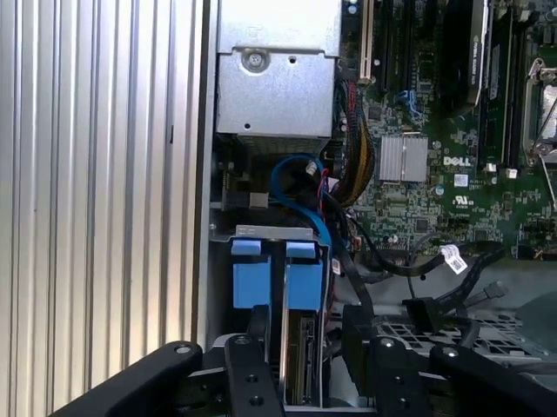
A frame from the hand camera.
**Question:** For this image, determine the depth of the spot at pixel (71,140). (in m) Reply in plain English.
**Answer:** The camera sees the spot at pixel (71,140) at a depth of 0.356 meters.

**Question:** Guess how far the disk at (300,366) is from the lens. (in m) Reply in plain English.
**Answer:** The distance from the camera to the disk at (300,366) is 0.204 meters.

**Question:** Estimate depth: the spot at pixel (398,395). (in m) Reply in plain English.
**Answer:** The camera sees the spot at pixel (398,395) at a depth of 0.083 meters.

